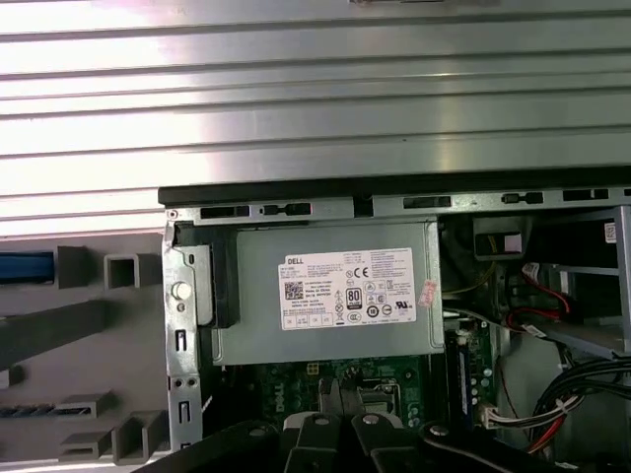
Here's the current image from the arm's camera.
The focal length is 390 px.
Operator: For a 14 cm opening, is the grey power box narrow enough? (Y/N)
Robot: Y
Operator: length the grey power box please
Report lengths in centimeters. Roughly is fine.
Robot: approx. 11 cm
